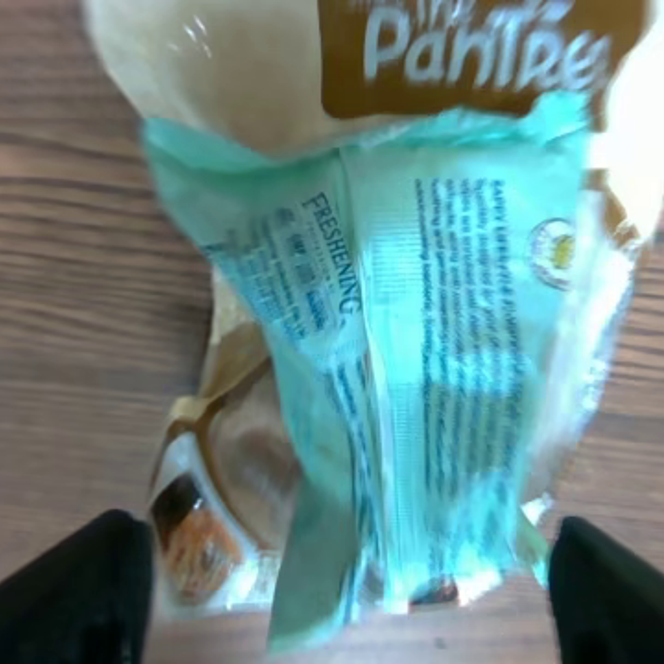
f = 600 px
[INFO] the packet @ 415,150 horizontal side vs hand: Right.
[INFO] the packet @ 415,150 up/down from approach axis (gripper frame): 0.05 meters up.
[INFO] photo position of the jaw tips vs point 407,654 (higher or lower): Higher.
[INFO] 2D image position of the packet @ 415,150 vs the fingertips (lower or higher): Higher.
